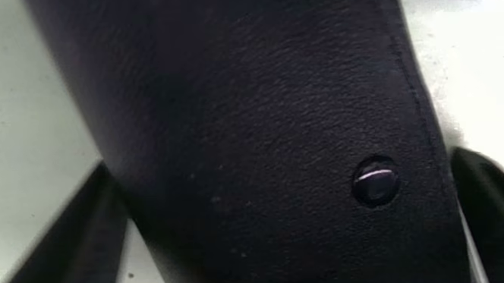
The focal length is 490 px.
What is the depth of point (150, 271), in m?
0.138
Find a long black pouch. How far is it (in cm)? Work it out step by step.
Position in the image: (254, 130)
Endpoints: (126, 206), (415, 62)
Span in the image = √((415 - 126)² + (206 - 62)²) = 323 px
Physical span ≈ 6.1 cm
Depth = focal length · physical span / span in the image = 490 · 6.1 / 323 = 9.3 cm
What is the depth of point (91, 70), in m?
0.083
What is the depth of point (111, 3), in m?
0.078
